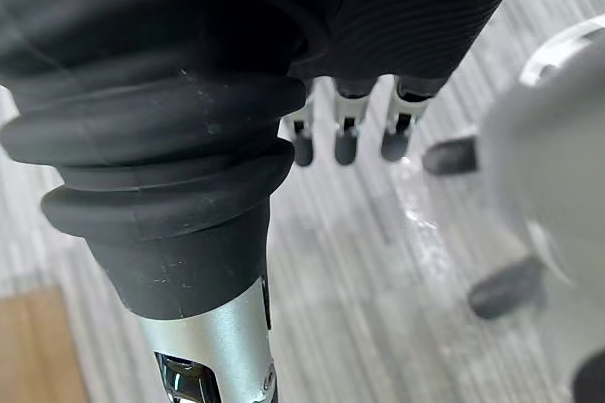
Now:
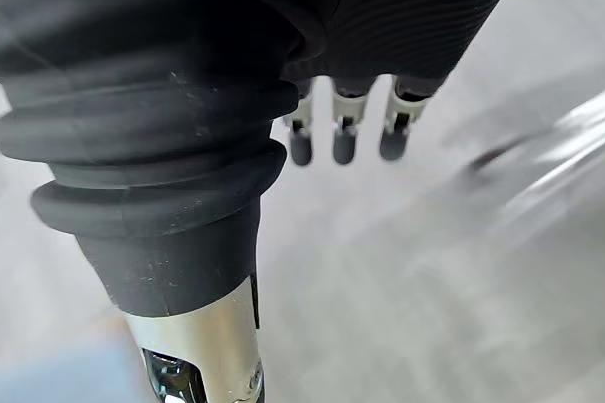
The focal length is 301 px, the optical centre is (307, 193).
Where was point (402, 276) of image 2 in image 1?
hidden
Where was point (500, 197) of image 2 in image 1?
[299, 238]
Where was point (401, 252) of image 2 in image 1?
hidden
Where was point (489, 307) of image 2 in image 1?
[289, 329]
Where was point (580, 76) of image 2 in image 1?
hidden
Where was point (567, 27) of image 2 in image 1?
hidden
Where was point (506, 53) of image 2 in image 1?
hidden
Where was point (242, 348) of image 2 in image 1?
on the gripper
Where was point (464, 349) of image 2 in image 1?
hidden
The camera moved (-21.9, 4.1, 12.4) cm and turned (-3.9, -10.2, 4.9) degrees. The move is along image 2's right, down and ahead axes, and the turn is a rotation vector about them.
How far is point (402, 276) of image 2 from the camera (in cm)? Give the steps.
Same point in image 1: hidden, so can't triangulate
Estimated depth: about 59.1 cm
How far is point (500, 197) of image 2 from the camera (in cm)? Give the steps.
Same point in image 1: (299, 238)
Lens distortion: small
With the camera's turn undone = (299, 238) rotated by (3.9, 10.2, -4.9) degrees = (356, 216)
Disparity in x = 356 - 500 = -144 px
Pixels from centre = 356 - 307 = 49 px
Depth = (focal length * move right - pixels from centre * move ahead) / disparity = (301 * (-21.9) - 49 * 12.4) / (-144) = (-6591.9 - 607.6) / (-144) = -7199.5 / (-144) = 50.0 cm
